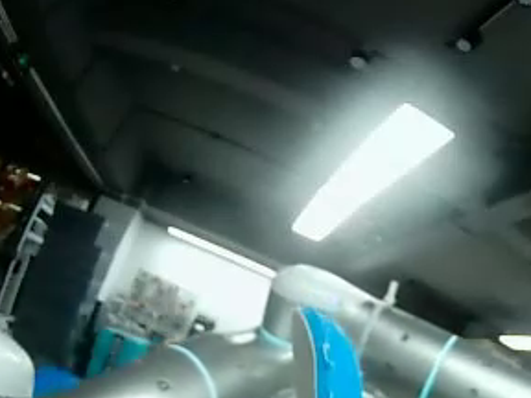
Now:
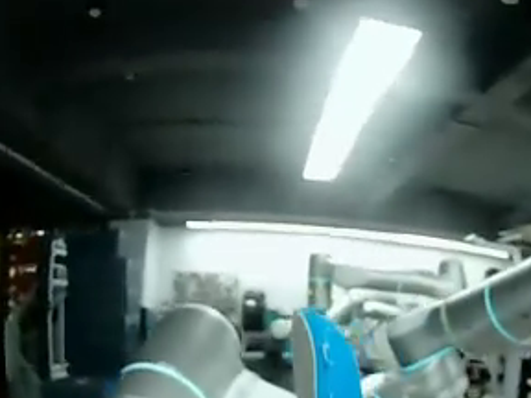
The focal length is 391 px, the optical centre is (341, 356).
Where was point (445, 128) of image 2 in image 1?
[439, 226]
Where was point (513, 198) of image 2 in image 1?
[480, 310]
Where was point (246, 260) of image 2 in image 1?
[210, 285]
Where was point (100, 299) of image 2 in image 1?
[61, 274]
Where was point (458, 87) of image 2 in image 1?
[466, 194]
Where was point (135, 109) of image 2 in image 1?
[167, 100]
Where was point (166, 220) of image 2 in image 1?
[152, 216]
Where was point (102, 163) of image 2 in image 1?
[116, 137]
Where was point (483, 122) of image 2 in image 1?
[477, 232]
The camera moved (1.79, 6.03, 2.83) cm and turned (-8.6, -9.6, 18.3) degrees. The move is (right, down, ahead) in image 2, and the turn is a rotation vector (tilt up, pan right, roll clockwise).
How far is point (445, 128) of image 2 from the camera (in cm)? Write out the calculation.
Same point in image 1: (439, 226)
Lens distortion: too large to triangulate
Estimated depth ≈ 283.7 cm
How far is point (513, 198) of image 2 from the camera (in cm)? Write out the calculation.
Same point in image 1: (480, 310)
Lens distortion: too large to triangulate
Estimated depth ≈ 435.1 cm
